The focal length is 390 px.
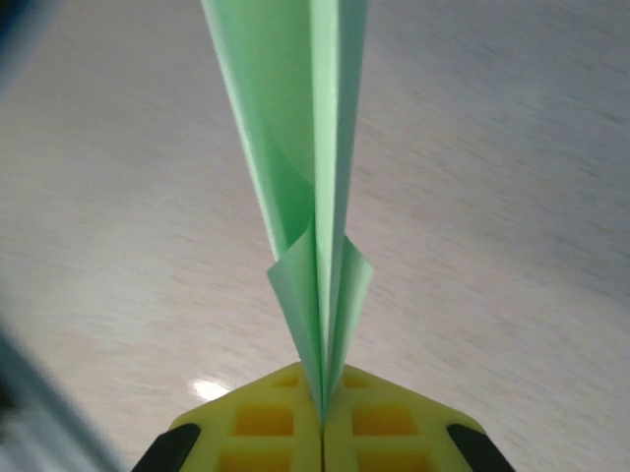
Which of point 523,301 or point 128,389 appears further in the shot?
point 128,389

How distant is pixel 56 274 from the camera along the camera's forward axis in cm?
39.8

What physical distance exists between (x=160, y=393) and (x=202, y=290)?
0.093 metres

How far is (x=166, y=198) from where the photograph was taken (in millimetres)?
377

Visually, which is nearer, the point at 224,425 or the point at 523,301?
the point at 224,425

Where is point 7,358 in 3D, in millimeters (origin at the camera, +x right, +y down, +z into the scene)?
(-316, 121, 390)

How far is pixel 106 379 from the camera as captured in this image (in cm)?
34.7

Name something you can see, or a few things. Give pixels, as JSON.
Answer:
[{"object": "folded layers", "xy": [315, 196]}]

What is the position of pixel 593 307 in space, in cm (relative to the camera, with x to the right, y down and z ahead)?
(17.7, 4.3, 24.5)

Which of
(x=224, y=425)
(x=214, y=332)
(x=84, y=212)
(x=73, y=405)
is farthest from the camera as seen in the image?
(x=84, y=212)

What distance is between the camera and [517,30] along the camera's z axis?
0.307m

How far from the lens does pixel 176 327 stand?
0.337 metres

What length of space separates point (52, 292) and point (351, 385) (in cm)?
42.3

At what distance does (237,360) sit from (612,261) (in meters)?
0.277

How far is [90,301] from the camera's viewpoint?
0.375 metres

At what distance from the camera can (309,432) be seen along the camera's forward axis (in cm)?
6.1

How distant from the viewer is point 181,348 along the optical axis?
33.0cm

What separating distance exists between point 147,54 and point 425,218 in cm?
37.1
